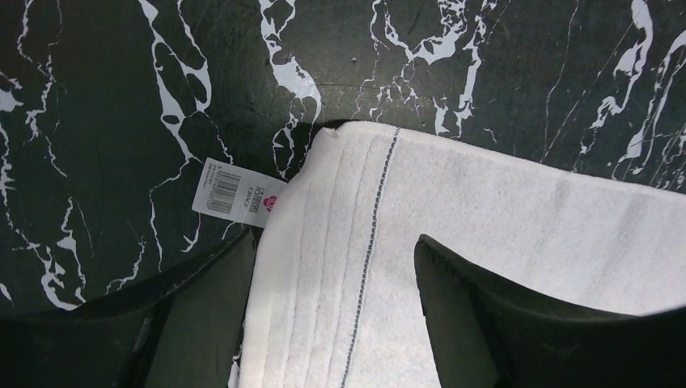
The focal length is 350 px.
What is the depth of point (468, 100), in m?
0.204
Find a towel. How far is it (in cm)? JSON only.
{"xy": [575, 234], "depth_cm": 25.7}
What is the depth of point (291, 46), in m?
0.172
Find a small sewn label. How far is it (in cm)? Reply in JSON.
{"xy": [236, 193], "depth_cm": 18.7}
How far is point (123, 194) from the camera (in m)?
0.173
